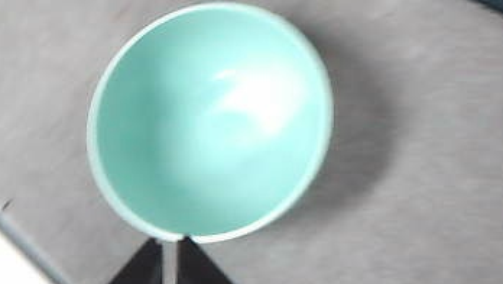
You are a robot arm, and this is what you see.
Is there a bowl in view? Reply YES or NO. YES
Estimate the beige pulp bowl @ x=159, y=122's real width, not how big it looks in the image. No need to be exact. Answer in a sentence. There isn't a beige pulp bowl in this view.
